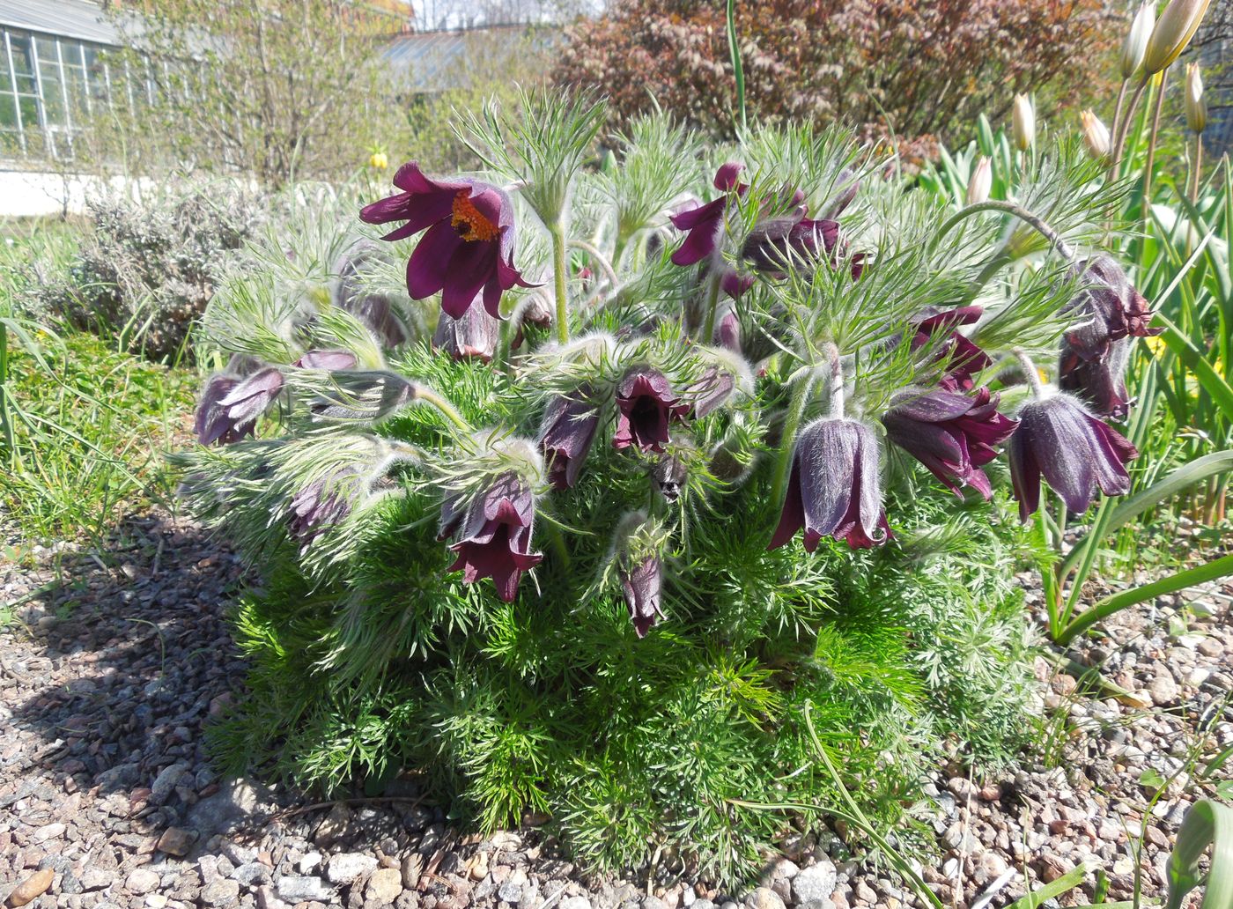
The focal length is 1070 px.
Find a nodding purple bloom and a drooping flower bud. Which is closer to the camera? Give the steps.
Nodding purple bloom: pixel (453, 238), depth: about 36.6 cm
Drooping flower bud: pixel (834, 486), depth: about 31.3 cm
Compare the depths: 31.3 < 36.6
Closer: drooping flower bud
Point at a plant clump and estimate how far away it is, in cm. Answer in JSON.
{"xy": [647, 477], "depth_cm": 37.6}
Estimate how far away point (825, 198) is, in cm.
37.7
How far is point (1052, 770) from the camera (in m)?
0.452
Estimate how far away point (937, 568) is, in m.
0.419
